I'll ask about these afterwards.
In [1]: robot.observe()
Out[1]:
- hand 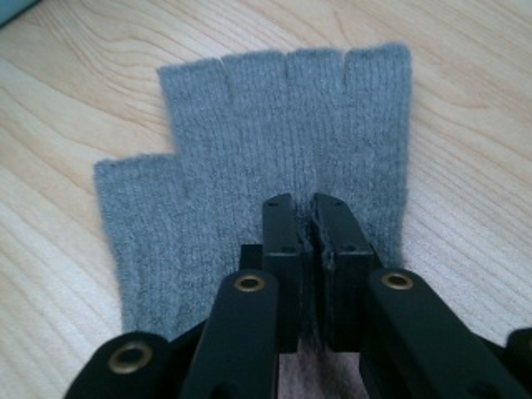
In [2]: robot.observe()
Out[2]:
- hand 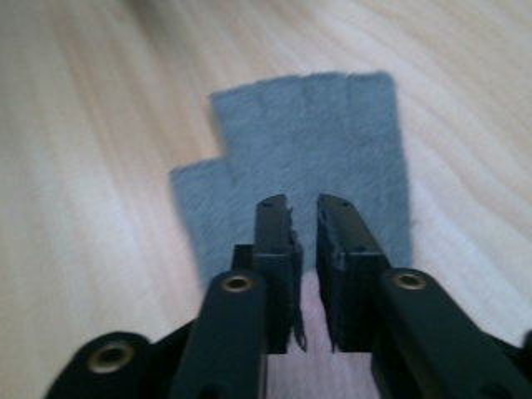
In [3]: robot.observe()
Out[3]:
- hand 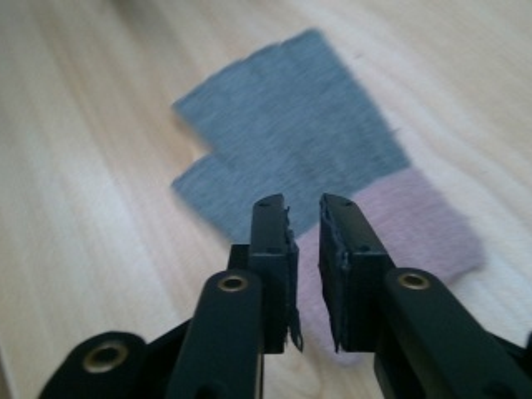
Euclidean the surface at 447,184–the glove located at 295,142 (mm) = 76
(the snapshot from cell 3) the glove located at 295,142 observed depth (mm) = 181
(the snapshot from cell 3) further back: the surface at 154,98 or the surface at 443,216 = surface at 154,98
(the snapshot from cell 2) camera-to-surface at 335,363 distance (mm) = 142
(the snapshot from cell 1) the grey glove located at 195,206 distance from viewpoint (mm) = 110
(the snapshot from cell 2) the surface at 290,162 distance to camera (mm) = 170
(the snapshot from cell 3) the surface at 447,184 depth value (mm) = 169
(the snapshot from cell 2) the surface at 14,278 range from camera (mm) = 173
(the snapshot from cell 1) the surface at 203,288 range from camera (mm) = 97
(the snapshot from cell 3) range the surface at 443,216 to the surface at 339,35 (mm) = 121
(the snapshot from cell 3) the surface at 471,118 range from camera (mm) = 179
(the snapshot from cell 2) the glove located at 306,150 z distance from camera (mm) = 170
